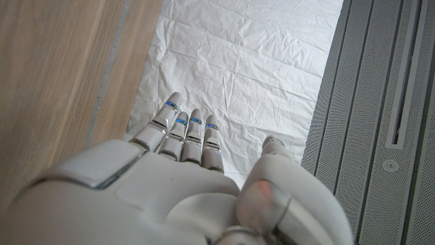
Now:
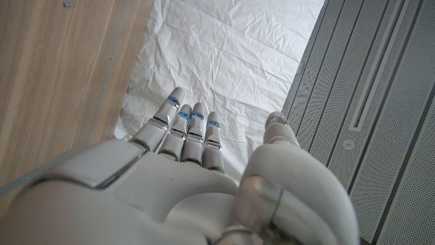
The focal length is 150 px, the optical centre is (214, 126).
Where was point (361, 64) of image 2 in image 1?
[385, 72]
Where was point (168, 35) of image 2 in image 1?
[173, 62]
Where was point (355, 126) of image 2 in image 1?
[394, 143]
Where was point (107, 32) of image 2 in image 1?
[88, 62]
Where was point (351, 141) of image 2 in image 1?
[392, 161]
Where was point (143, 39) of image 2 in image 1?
[145, 69]
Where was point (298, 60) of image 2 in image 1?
[320, 76]
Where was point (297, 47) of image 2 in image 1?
[317, 61]
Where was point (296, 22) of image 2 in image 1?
[313, 35]
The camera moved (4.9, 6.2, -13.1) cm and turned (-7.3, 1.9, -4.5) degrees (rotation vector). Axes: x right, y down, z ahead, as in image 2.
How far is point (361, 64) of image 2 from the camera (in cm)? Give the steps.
Same point in image 1: (385, 72)
Lens distortion: small, but non-square pixels can throw off triangulation
Depth by eye: about 126.4 cm
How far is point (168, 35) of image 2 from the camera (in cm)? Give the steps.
Same point in image 1: (173, 62)
Lens distortion: small, but non-square pixels can throw off triangulation
Depth by eye: about 68.6 cm
